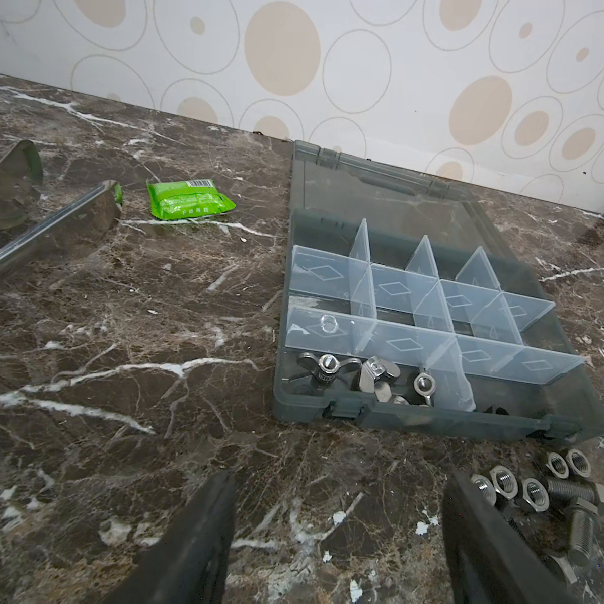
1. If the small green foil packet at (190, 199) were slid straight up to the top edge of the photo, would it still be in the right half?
no
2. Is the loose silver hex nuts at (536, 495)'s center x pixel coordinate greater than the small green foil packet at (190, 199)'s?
yes
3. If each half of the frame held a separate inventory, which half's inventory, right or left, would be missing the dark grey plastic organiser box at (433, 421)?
left
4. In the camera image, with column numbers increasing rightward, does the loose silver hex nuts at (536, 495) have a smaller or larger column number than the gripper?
larger
